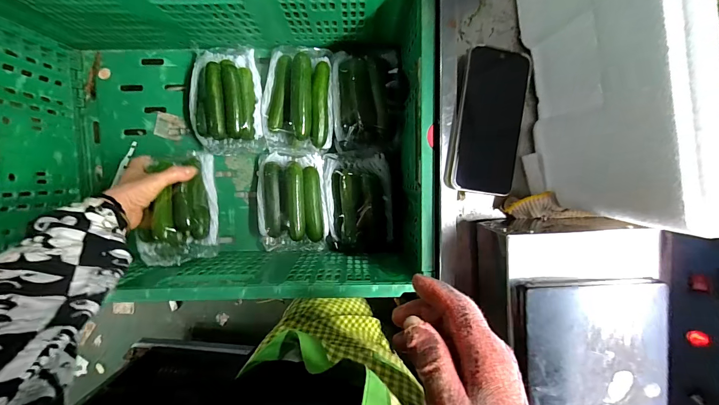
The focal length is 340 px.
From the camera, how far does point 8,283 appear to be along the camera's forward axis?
0.27m

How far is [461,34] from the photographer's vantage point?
15.44 inches

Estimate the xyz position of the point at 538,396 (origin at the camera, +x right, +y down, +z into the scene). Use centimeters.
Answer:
(16.8, 18.2, 31.6)

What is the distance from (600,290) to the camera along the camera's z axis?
303 mm

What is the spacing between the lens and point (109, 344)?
48.69 inches

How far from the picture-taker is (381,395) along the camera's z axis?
21.4cm

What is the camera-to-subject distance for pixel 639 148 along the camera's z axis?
261mm

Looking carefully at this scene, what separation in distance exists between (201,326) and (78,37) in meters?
1.03

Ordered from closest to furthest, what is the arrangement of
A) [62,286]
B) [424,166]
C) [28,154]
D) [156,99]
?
[62,286]
[424,166]
[28,154]
[156,99]

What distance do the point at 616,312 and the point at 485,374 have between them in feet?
0.61

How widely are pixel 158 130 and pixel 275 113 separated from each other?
0.735 ft

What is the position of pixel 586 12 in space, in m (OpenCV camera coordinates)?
(0.193, -0.162, 0.285)

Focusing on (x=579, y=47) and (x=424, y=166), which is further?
(x=424, y=166)

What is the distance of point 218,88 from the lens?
539mm

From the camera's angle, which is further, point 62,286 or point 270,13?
point 270,13

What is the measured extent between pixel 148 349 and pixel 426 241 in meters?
1.11

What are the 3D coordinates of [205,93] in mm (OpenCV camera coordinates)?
(-251, -177, 547)

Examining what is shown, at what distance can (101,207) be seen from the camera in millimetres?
405

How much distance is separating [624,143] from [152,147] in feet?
2.23

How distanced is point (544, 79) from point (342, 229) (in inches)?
14.05

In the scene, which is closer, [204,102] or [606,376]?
[606,376]

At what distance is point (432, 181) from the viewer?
40.6 cm

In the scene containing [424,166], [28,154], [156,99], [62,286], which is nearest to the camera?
[62,286]
